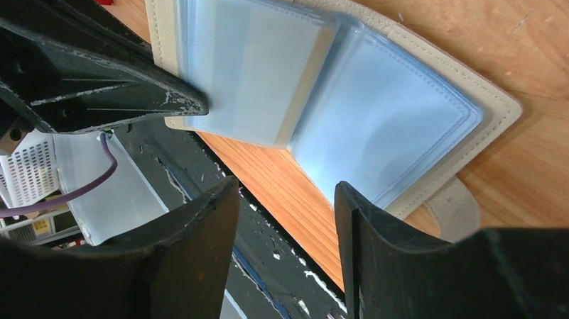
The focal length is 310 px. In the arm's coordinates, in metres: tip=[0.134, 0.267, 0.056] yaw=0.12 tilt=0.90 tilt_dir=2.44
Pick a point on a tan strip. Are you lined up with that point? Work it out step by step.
Tan strip: at (299, 105)
Where the gripper would land if lowered straight down: (327, 166)
Offset right in the image ≈ -0.011 m
Offset up in the image ≈ 0.035 m
Image right, in the arm's axes = (cos(yaw), sin(yaw)) = (cos(0.12), sin(0.12)) = (0.993, 0.120)
Image up, in the arm's axes = (-sin(yaw), cos(yaw)) = (-0.120, 0.993)
Move = offset right · image right + offset up · image up = -0.011 · (0.993, 0.120) + 0.035 · (-0.120, 0.993) = (-0.015, 0.033) m
Target = tip + move = (0.134, 0.267) + (-0.015, 0.033) = (0.119, 0.300) m
Distance to move = √((-0.015)² + 0.033²) = 0.036 m
Lined up (within 0.02 m)? 0.036 ≥ 0.02, so no
